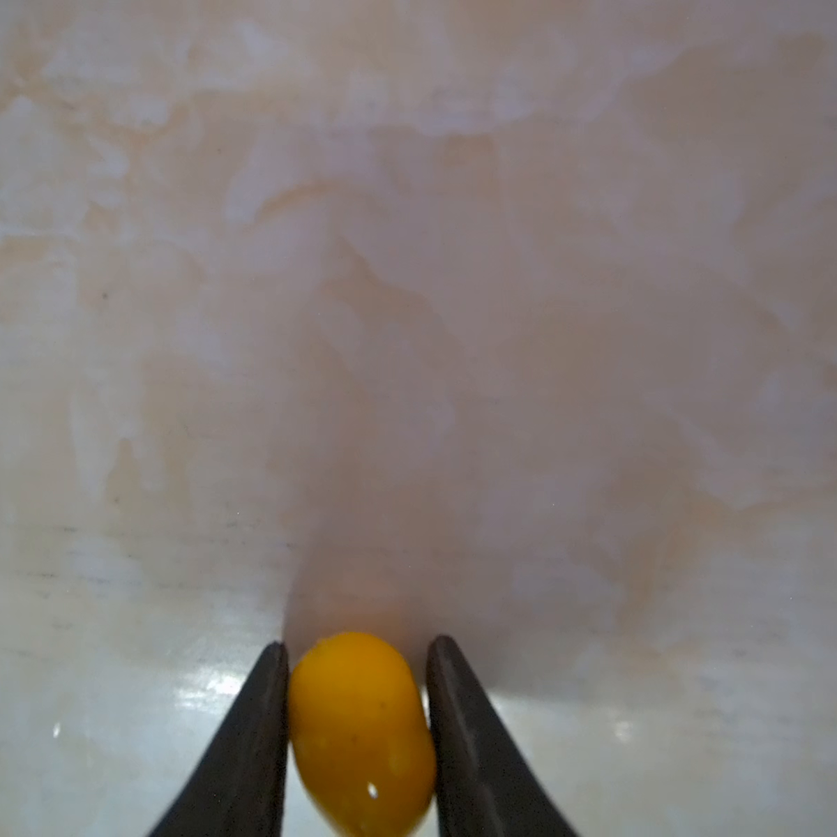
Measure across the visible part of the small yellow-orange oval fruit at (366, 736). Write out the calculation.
Real size ≈ 2.3 cm
Endpoints: (294, 754), (425, 722)
Apparent size = sqrt((425 - 294)^2 + (754 - 722)^2) = 135 px
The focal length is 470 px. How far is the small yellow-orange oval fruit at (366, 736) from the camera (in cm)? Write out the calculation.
Distance = focal length * real size / apparent size = 470 * 2.3 / 135 = 8.0 cm
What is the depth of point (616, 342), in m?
0.088
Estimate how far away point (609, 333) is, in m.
0.087
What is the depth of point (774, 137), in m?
0.082
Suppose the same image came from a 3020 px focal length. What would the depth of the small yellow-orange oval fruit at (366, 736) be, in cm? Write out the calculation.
Distance = focal length * real size / apparent size = 3020 * 2.3 / 135 = 51.5 cm
